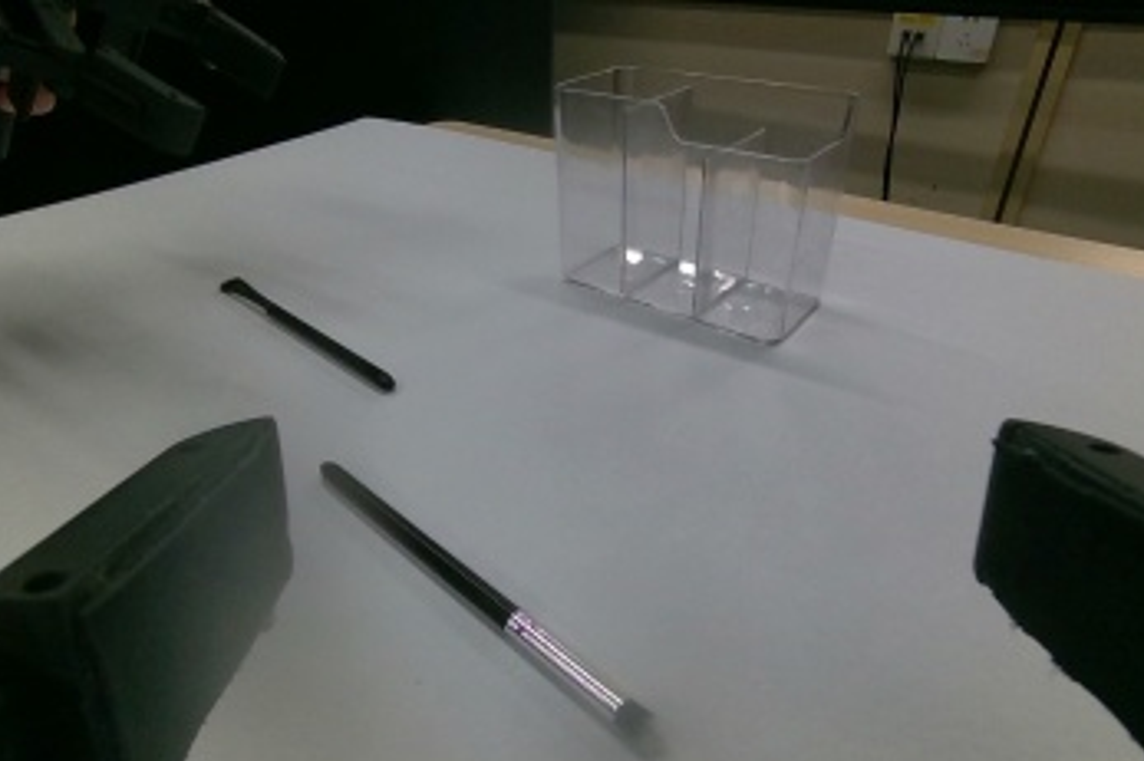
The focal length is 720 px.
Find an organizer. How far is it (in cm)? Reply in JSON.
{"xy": [700, 156], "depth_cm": 30.3}
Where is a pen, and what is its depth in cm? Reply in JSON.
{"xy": [611, 706], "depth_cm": 18.1}
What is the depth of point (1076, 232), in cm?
128.7
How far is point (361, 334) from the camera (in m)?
0.349
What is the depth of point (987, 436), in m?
0.270
